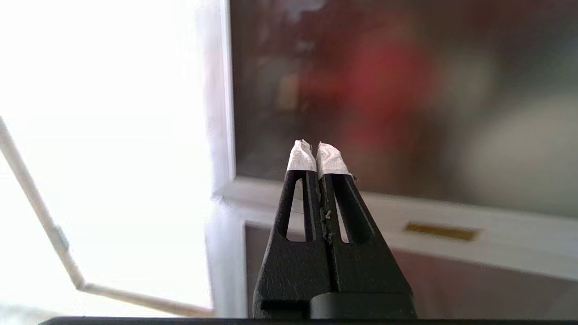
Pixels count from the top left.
(1) Camera-wise, the spot at (39, 47) or the spot at (97, 298), which is closer?
Solution: The spot at (39, 47).
(2) Give the 3D distance separating the spot at (205, 98) and the spot at (500, 260). Round it.
Solution: Approx. 16 inches.
(3) In this picture, how far from the camera is the smaller dark panel @ (451, 288)? Round it.
Solution: Approx. 16 inches.
(4) Is the camera more than 8 inches away from the spot at (500, 260)? (Y/N)
Solution: Y.
(5) Is the spot at (30, 195) nearer than 18 inches to the camera or not? (Y/N)
Solution: N.
